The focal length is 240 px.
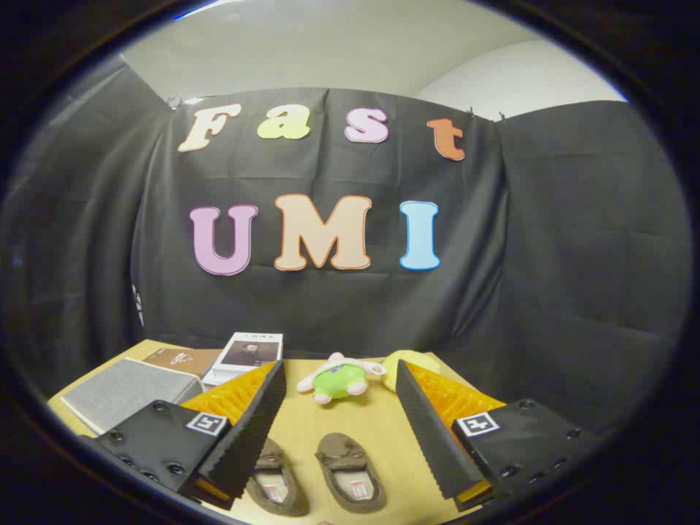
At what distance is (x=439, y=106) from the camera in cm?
97.9

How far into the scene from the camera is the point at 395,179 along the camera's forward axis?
0.952 metres

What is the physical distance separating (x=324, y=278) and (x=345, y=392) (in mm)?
517

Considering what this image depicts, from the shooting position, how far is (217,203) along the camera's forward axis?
84.6cm

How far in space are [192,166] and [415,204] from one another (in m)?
1.014

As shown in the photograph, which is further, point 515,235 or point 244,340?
point 515,235

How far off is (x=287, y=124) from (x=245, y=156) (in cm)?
25.6

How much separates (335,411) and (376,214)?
0.804 m

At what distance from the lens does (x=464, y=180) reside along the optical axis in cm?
99.3

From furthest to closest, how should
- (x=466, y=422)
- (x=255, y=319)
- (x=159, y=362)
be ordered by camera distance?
(x=255, y=319) → (x=159, y=362) → (x=466, y=422)

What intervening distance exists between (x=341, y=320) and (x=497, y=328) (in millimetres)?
756

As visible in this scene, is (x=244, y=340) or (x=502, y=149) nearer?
(x=244, y=340)

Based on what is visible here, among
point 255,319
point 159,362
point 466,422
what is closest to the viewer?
point 466,422

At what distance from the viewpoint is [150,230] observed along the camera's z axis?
2.509 ft

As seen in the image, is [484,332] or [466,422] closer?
[466,422]

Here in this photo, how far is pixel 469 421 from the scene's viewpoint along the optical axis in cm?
6.0

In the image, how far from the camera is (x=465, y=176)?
994 mm

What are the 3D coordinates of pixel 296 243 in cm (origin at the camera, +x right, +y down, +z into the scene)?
(-20.5, -8.3, 89.8)

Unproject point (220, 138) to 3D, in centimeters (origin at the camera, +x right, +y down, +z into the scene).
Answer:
(-58.9, -65.6, 83.5)

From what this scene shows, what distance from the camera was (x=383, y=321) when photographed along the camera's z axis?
0.930 meters

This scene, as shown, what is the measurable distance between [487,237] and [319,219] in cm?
76.5

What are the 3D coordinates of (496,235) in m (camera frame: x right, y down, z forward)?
(0.704, -0.154, 0.990)

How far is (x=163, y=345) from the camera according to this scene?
0.716 meters
